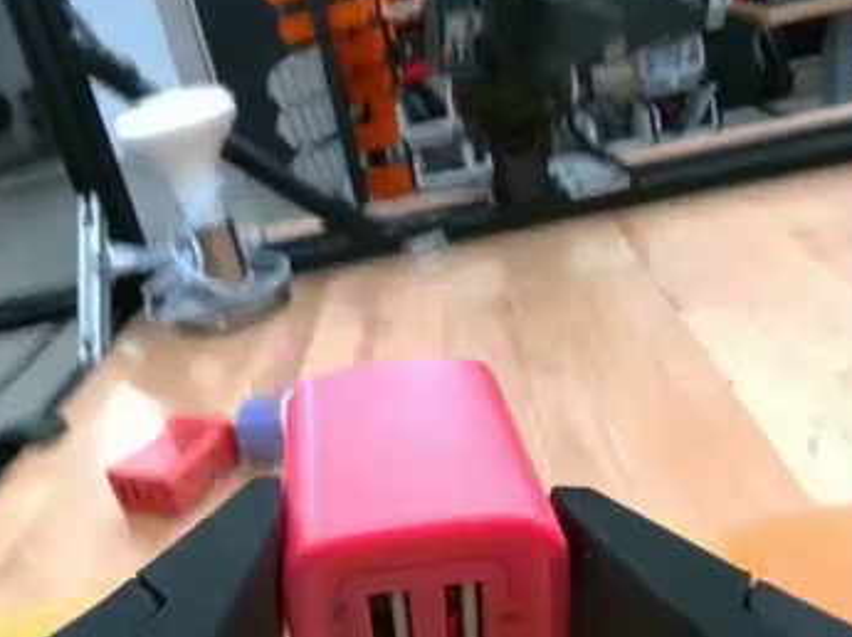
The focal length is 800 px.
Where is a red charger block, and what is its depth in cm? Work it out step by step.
Pixel: (423, 539)
Opposite edges: (287, 545), (564, 545)
Span in pixels = 564 - 287 = 277 px
Real span ~ 2.9 cm
Depth = focal length * real span / span in pixels = 800 * 2.9 / 277 = 8.4 cm
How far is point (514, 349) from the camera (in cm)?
47.9
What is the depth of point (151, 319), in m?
0.682
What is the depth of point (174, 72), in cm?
464.6
